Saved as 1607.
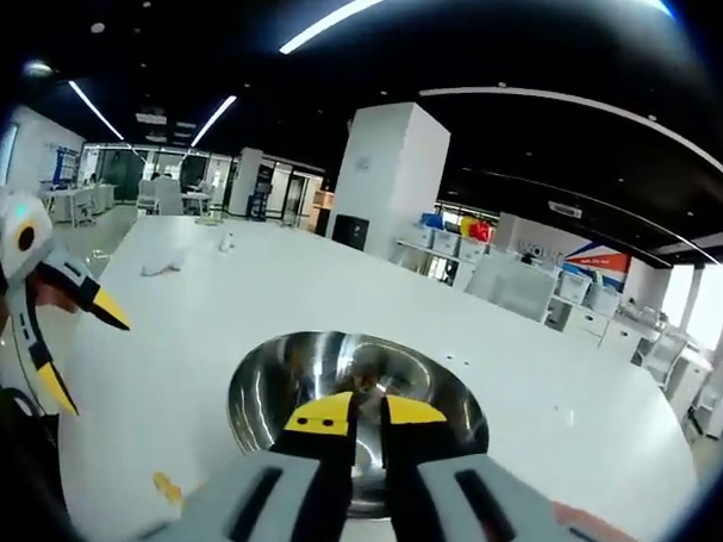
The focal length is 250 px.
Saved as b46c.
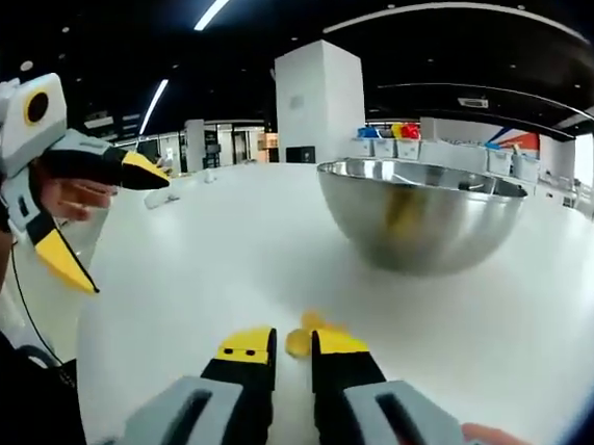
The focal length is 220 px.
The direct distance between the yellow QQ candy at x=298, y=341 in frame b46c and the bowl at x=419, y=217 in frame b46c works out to four inches.
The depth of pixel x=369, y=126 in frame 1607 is one hundred nineteen inches.
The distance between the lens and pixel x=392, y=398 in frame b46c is two inches.
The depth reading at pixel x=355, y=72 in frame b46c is one hundred fifteen inches.
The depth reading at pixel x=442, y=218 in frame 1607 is one hundred six inches.
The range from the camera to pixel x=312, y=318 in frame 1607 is nineteen inches.
